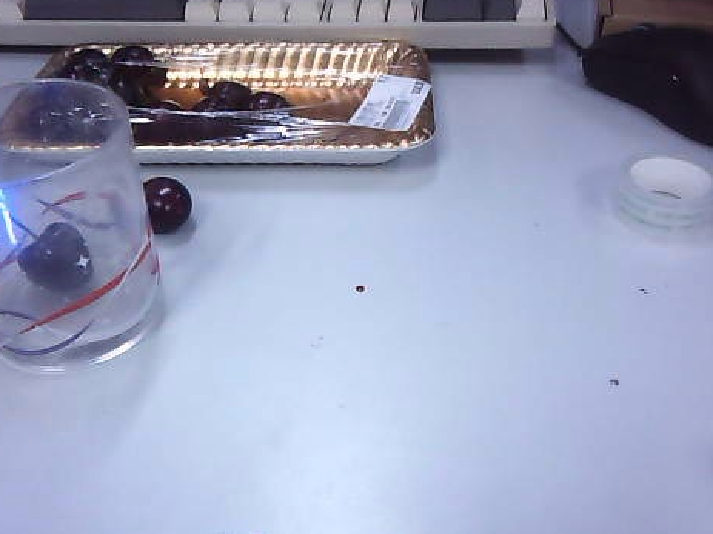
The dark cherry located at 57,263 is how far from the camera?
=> Approx. 24.8 cm
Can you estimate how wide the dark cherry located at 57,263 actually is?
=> Approx. 2.4 cm
